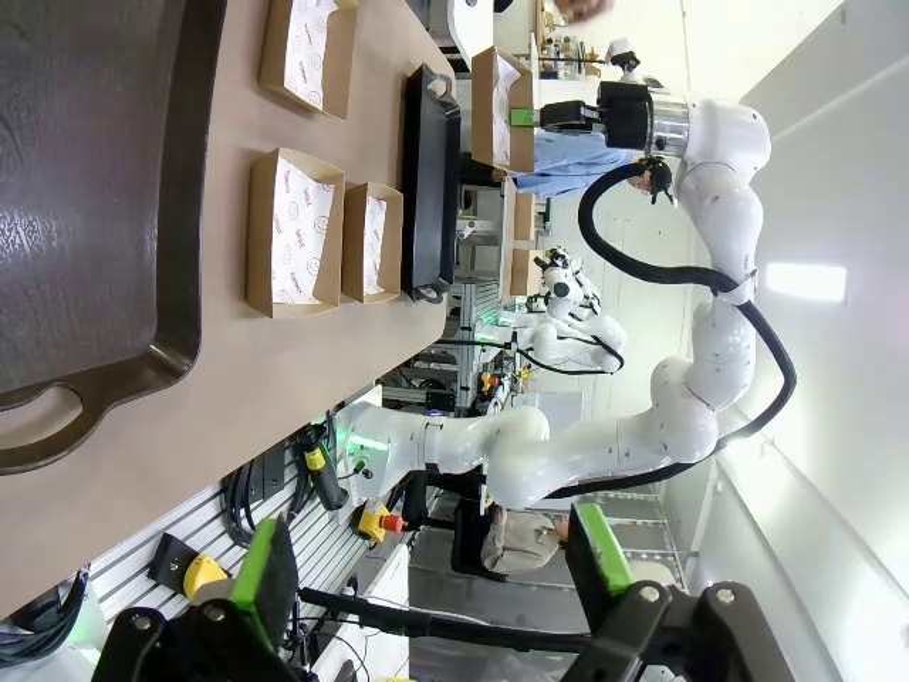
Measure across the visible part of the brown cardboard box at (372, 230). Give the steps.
Actual size ≈ 15.6 cm
Opposite edges: (370, 303), (374, 184)
Size in the image = √((374 - 370)² + (303 - 184)²) = 119 px
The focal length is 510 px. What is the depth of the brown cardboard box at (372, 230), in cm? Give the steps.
Distance = focal length × actual size / size in the image = 510 × 15.6 / 119 = 66.9 cm
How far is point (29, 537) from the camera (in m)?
0.20
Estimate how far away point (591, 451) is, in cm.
88.6
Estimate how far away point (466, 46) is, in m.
1.22
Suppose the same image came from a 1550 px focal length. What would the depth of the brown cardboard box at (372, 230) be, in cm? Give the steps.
Distance = focal length × actual size / size in the image = 1550 × 15.6 / 119 = 203.2 cm
